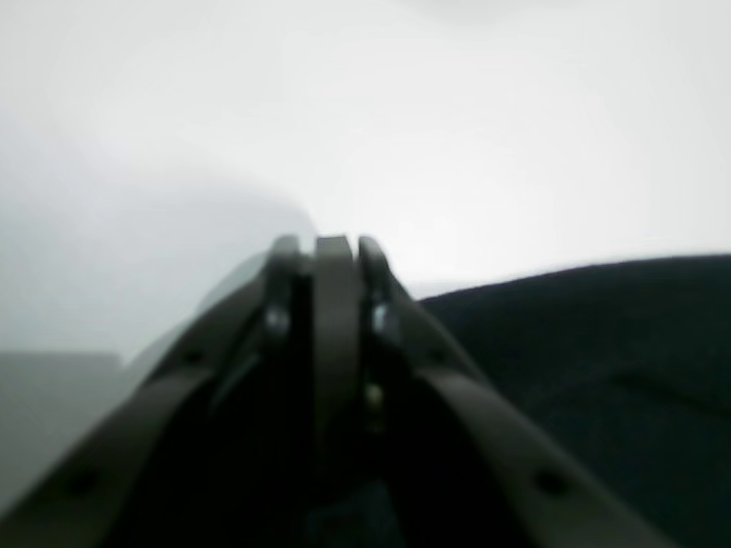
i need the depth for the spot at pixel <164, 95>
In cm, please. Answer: Approximately 13.2 cm.
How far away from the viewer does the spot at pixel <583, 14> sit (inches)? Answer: The spot at pixel <583, 14> sits about 5.7 in away.
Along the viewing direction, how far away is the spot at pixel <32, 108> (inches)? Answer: It's 5.0 in away.
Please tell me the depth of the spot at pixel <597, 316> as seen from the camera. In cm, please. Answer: Around 13.4 cm.
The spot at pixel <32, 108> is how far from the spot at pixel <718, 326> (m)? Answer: 0.169 m or so.
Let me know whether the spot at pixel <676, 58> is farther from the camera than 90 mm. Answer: yes
